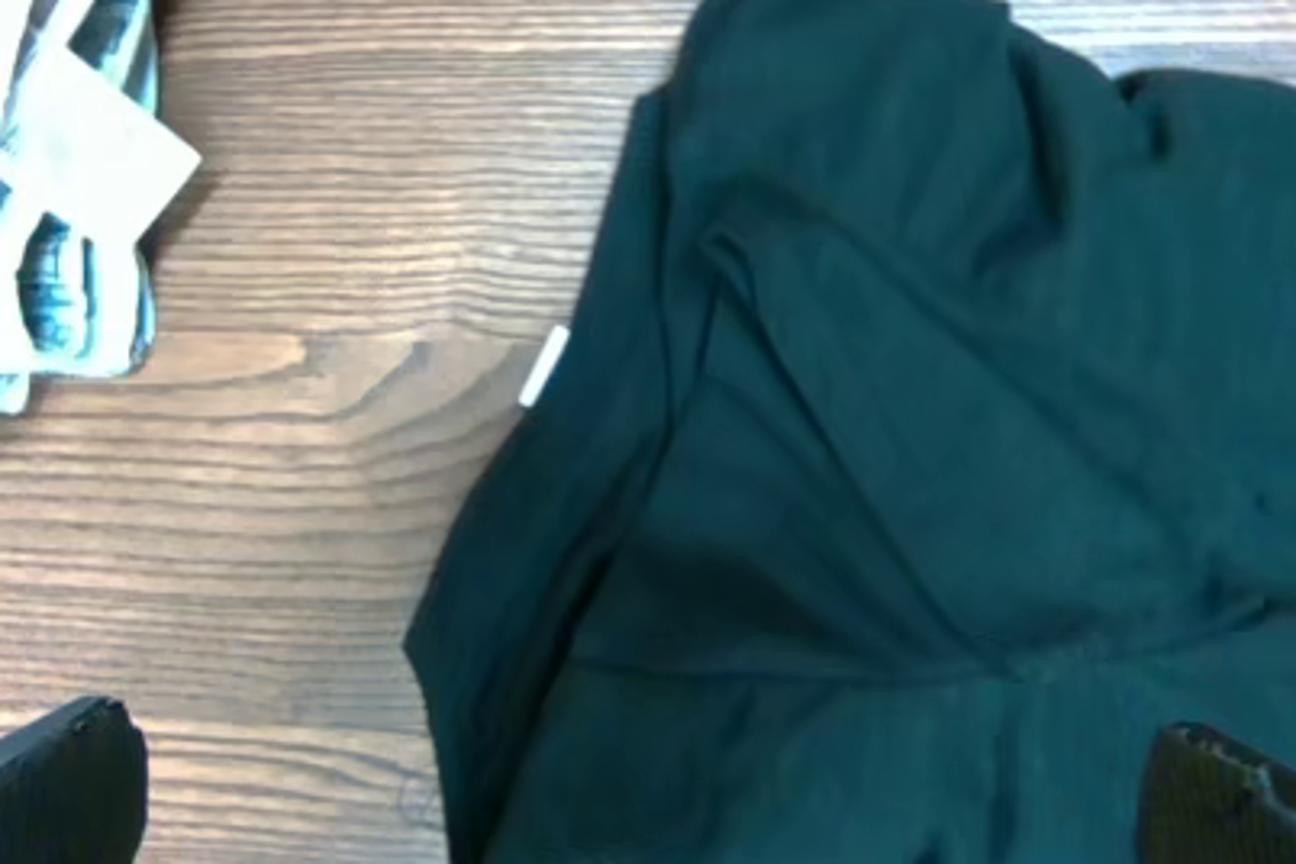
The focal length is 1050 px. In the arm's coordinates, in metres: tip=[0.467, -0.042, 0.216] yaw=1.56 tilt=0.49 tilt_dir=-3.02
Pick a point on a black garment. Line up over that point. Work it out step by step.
Black garment: pixel (1107, 414)
Where the gripper would land: (696, 524)
Gap right in the picture ≈ 0.120 m
Gap up in the picture ≈ 0.033 m
Picture right, in the arm's axes = (cos(yaw), sin(yaw)) = (cos(1.56), sin(1.56)) = (0.011, 1.000)
Picture up, in the arm's axes = (-sin(yaw), cos(yaw)) = (-1.000, 0.011)
Move = gap right * picture right + gap up * picture up = 0.120 * (0.011, 1.000) + 0.033 * (-1.000, 0.011) = (-0.032, 0.120) m
Target = tip + move = (0.467, -0.042) + (-0.032, 0.120) = (0.435, 0.078) m
Distance to move = sqrt((-0.032)^2 + 0.120^2) = 0.124 m
Lined up before moving (within 0.02 m)? 0.124 >= 0.02, so no
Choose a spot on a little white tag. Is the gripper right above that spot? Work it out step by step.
Little white tag: pixel (98, 159)
Where the gripper would land: (696, 524)
Gap right in the picture ≈ -0.161 m
Gap up in the picture ≈ 0.099 m
Picture right, in the arm's axes = (cos(yaw), sin(yaw)) = (cos(1.56), sin(1.56)) = (0.011, 1.000)
Picture up, in the arm's axes = (-sin(yaw), cos(yaw)) = (-1.000, 0.011)
Move = gap right * picture right + gap up * picture up = -0.161 * (0.011, 1.000) + 0.099 * (-1.000, 0.011) = (-0.101, -0.160) m
Target = tip + move = (0.467, -0.042) + (-0.101, -0.160) = (0.366, -0.202) m
Distance to move = sqrt((-0.101)^2 + (-0.160)^2) = 0.189 m
Lined up (within 0.02 m)? 0.189 >= 0.02, so no
